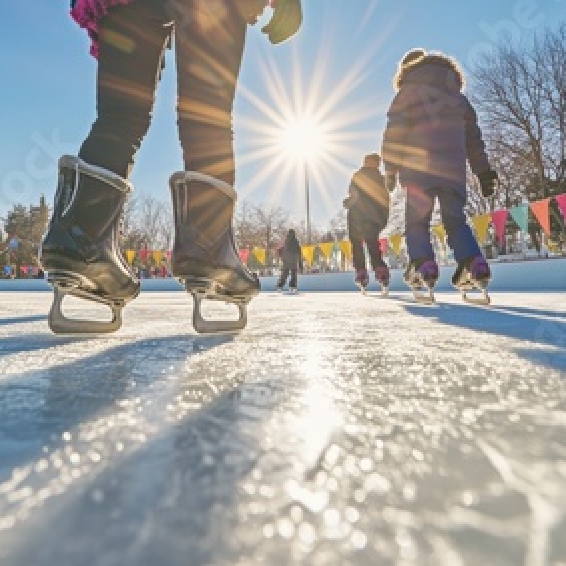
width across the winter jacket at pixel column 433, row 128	1.6 feet
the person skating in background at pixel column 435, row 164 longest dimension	4.1 feet
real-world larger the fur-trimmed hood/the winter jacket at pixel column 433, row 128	The winter jacket
